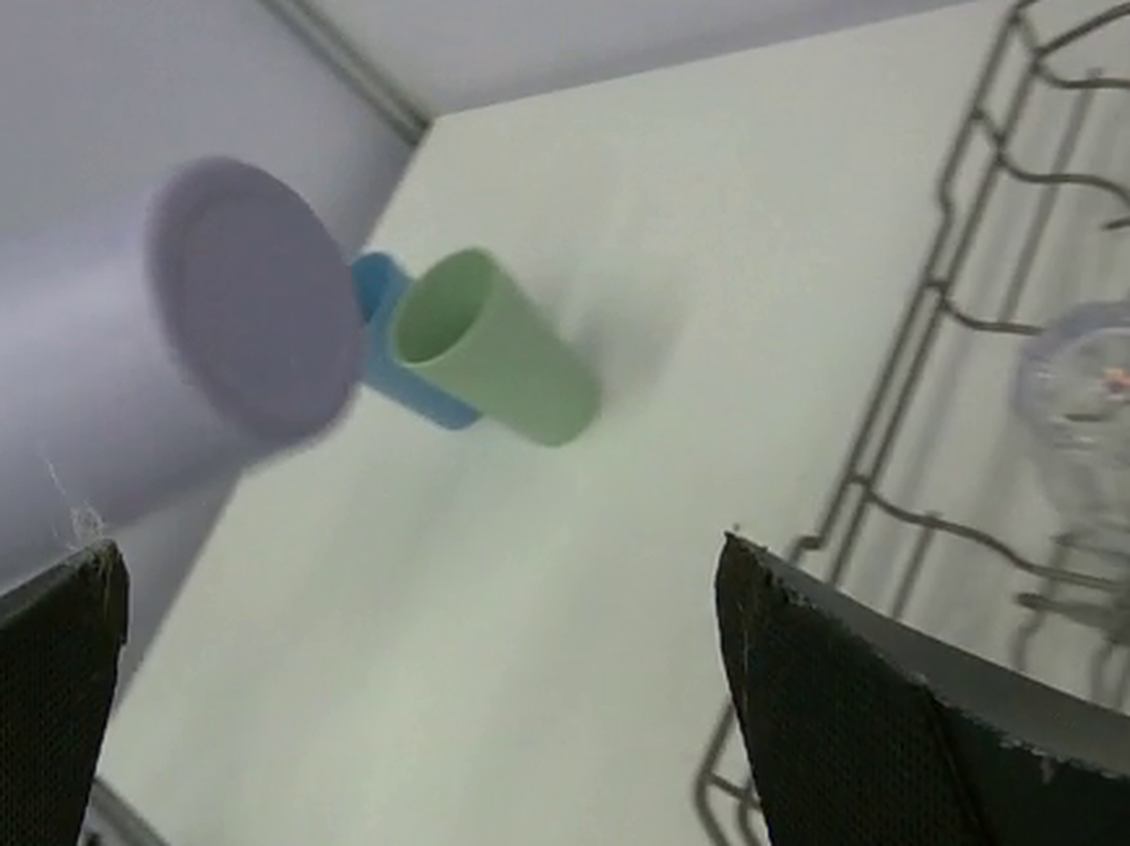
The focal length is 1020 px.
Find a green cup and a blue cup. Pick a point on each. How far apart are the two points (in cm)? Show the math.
Green cup: pixel (454, 305), depth ≈ 66.3 cm
Blue cup: pixel (378, 279), depth ≈ 72.6 cm
Offset in the image plane ≈ 5.8 cm
Depth offset = 72.6 - 66.3 = 6.3 cm
Distance = √(offset in the image plane² + depth offset²) = √(5.8² + 6.3²) = 8.6 cm
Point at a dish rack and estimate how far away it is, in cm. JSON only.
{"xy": [1102, 175], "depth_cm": 50.5}
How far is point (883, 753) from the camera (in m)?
0.09
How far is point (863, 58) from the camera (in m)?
0.67
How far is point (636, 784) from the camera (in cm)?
51.5
